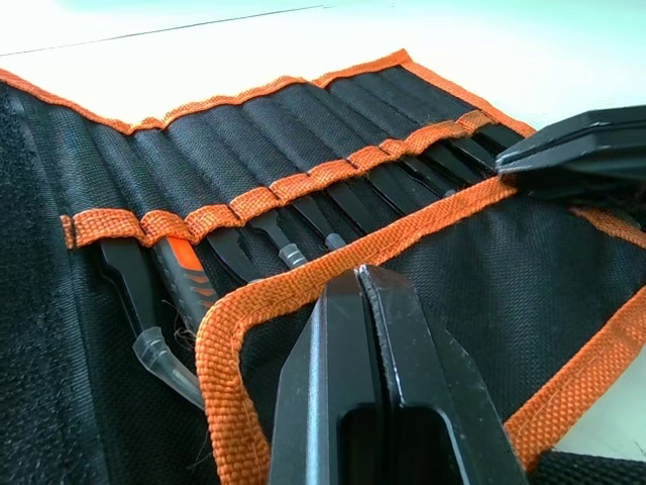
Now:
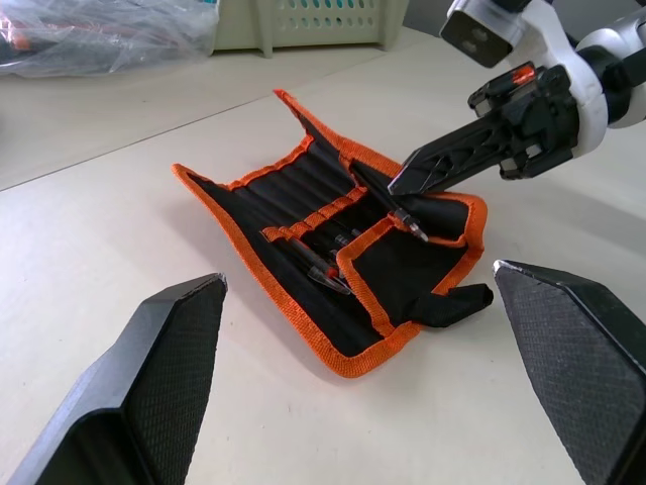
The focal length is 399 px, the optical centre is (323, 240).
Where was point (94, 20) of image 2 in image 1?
out of view
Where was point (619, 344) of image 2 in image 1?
on the gripper
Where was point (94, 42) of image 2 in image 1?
out of view
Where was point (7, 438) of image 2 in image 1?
out of view
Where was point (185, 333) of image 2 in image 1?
on the gripper
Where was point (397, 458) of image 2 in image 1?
out of view
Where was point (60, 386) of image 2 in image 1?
out of view
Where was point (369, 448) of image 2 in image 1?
out of view
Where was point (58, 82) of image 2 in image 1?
out of view
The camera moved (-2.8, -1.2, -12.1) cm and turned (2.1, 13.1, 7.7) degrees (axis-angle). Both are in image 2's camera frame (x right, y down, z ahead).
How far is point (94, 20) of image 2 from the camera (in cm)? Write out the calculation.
Same point in image 1: out of view, so can't triangulate
Depth by eye ≈ 39.6 cm
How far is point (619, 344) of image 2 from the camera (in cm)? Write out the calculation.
Same point in image 1: it moves with the camera, so can't triangulate
Depth by eye ≈ 6.1 cm
